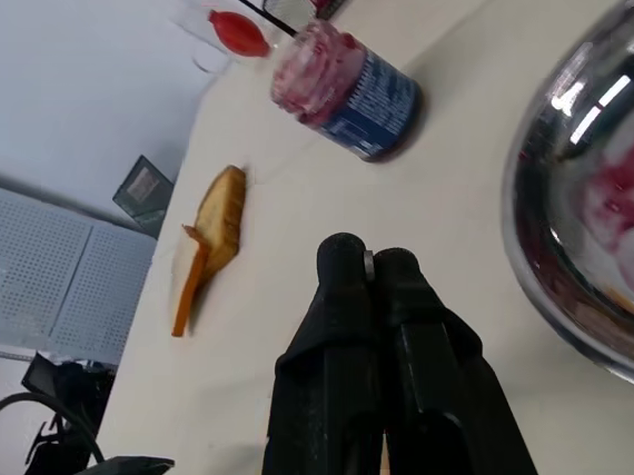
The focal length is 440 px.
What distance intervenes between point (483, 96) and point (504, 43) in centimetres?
3.1

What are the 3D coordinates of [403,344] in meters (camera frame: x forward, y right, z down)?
(0.065, 0.013, 0.016)

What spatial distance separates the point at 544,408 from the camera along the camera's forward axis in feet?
0.479

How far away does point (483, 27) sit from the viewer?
0.252 meters

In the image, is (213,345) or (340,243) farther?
(213,345)

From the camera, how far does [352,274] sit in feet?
0.275

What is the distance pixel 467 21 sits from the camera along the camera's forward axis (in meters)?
0.266

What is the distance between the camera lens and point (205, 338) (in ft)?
1.438

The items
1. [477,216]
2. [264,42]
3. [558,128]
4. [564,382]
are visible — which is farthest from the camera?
[264,42]

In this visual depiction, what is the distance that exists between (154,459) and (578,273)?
24.6cm

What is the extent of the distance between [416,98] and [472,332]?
0.224 metres

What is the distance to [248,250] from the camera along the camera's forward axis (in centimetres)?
42.8

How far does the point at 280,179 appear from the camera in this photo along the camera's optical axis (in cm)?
42.6

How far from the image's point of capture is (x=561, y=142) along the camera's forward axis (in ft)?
0.550

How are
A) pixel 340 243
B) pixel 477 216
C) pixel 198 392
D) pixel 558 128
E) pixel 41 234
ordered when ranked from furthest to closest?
1. pixel 41 234
2. pixel 198 392
3. pixel 477 216
4. pixel 558 128
5. pixel 340 243

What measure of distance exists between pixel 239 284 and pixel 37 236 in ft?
4.679

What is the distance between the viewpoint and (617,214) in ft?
0.481

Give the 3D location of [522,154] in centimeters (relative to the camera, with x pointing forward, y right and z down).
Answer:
(17.2, 8.1, -3.3)

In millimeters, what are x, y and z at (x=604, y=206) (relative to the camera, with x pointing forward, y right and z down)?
(151, 101, -11)

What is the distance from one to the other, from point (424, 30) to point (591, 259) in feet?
0.723

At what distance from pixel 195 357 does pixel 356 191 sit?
259mm

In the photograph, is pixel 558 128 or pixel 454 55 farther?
pixel 454 55

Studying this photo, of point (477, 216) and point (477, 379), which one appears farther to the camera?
point (477, 216)
